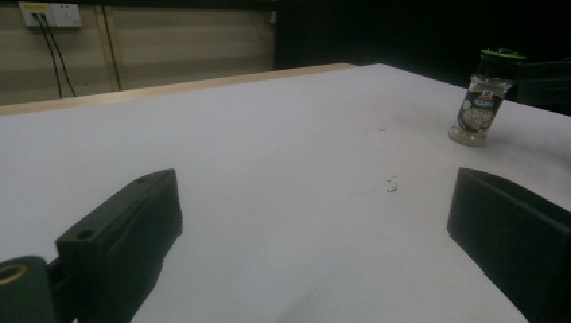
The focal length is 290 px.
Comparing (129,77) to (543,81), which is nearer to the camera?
(543,81)

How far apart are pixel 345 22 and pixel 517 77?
878 mm

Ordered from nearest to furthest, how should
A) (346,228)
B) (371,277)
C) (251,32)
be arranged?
(371,277) → (346,228) → (251,32)

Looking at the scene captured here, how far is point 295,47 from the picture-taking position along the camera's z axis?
151.6 cm

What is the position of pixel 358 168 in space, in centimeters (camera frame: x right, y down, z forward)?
(7.2, 0.7, 28.6)

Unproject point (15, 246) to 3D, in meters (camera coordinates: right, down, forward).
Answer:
(-0.162, 0.051, 0.174)

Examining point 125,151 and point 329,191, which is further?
point 125,151

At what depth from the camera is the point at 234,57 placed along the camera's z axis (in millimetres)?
1682

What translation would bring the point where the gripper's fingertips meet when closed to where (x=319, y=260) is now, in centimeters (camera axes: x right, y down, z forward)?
(1.2, 5.6, 7.3)

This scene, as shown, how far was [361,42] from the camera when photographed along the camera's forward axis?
1006 mm

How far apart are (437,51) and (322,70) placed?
31.9 cm

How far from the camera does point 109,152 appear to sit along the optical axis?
0.881ft

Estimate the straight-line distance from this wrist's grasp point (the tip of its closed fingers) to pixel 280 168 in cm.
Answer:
16.0

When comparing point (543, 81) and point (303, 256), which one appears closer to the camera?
point (303, 256)

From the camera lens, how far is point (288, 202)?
233 mm

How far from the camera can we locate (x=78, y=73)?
119.4 cm

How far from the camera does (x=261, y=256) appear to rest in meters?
0.185

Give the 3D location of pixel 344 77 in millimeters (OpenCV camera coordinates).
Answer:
(113, -163, 565)

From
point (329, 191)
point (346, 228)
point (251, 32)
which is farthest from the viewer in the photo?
point (251, 32)

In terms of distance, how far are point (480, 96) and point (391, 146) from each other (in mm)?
113

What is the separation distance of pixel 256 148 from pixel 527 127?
1.326ft

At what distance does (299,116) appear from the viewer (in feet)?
1.256

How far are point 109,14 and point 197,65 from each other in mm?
457

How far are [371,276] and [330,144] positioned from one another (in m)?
0.169

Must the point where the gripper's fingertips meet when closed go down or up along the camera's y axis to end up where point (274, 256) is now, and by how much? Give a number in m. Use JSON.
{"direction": "down", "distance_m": 0.053}

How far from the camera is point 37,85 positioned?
1097 mm

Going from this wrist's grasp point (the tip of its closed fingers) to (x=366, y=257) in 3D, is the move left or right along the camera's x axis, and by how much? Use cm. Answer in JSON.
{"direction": "right", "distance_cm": 4.4}
